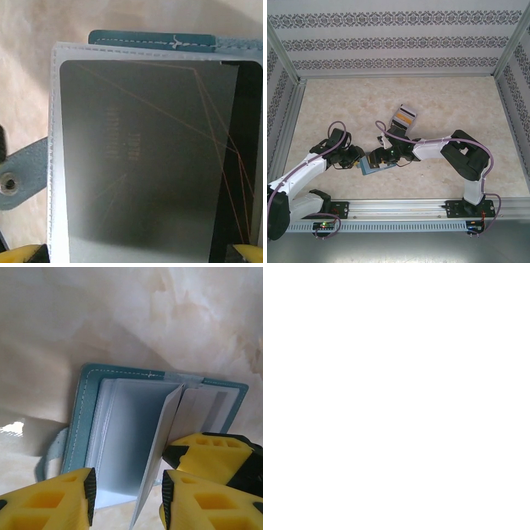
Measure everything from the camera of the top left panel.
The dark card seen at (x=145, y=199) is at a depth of 9.6 centimeters.
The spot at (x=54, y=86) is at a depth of 10.0 centimeters.
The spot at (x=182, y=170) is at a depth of 9.1 centimeters.
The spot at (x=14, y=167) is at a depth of 12.4 centimeters.
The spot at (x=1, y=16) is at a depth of 23.4 centimeters.
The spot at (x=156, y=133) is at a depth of 9.2 centimeters.
